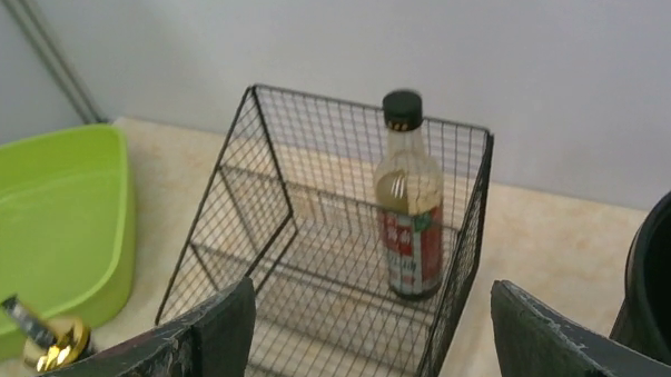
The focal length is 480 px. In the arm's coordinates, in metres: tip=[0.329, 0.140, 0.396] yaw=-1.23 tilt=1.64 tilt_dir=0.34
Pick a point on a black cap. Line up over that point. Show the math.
Black cap: at (403, 109)
Where the gripper would land: below the image
Error right in the image ≈ 0.013 m
Error up in the image ≈ 0.228 m
Image right, in the arm's axes = (cos(yaw), sin(yaw)) = (cos(-1.23), sin(-1.23)) = (0.334, -0.942)
Image up, in the arm's axes = (-sin(yaw), cos(yaw)) = (0.942, 0.334)
Move = error right × image right + error up × image up = 0.013 × (0.334, -0.942) + 0.228 × (0.942, 0.334) = (0.219, 0.064) m
Target = tip + move = (0.329, 0.140) + (0.219, 0.064) = (0.548, 0.204) m
Length of the move = √(0.219² + 0.064²) = 0.228 m
Lined up before the move (within 0.02 m)? 0.228 ≥ 0.02, so no
